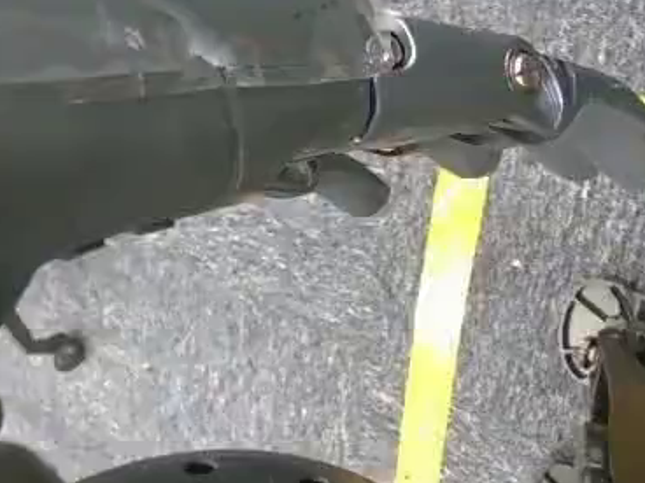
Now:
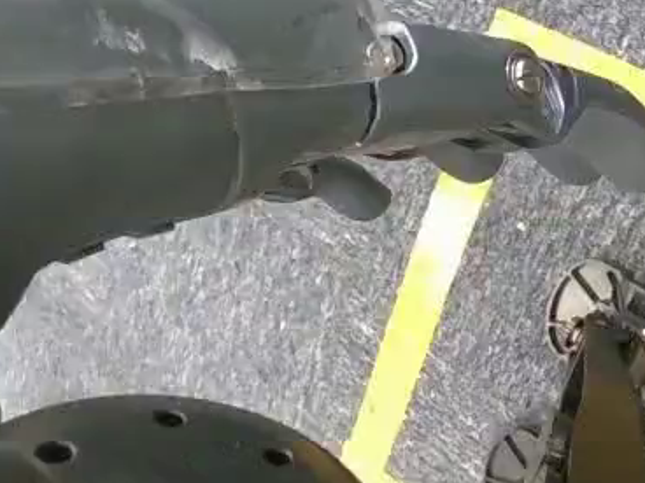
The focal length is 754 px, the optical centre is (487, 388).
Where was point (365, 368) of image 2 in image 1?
[392, 436]
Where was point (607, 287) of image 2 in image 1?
[613, 303]
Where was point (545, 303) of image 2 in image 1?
[556, 333]
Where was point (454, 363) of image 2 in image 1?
[479, 411]
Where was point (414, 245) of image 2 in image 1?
[417, 306]
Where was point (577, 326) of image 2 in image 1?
[592, 344]
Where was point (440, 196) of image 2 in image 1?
[433, 251]
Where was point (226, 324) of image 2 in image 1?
[249, 423]
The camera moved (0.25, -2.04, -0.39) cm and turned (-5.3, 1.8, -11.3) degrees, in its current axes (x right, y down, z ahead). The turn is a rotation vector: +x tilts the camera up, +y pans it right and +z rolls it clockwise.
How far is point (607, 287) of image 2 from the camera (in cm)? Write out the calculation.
In image 1: (613, 303)
Lens distortion: small
Without the rotation = (613, 303) rotated by (5.3, -1.8, 11.3) degrees = (612, 257)
Shift in y = 257 - 287 = -30 px
Pixels from centre = 257 - 388 = -131 px
Depth = (focal length · move down - pixels from centre · move ahead) / shift = (754 · (-2.04) - (-131) · (-0.39)) / (-30) = (-1538.16 - 51.09) / (-30) = -1589.25 / (-30) = 53.0 cm
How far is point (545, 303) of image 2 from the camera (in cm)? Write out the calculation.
In image 1: (556, 333)
Lens distortion: small
Without the rotation = (556, 333) rotated by (5.3, -1.8, 11.3) degrees = (549, 275)
Shift in y = 275 - 303 = -28 px
Pixels from centre = 275 - 388 = -113 px
Depth = (focal length · move down - pixels from centre · move ahead) / shift = (754 · (-2.04) - (-113) · (-0.39)) / (-28) = (-1538.16 - 44.07) / (-28) = -1582.23 / (-28) = 56.5 cm
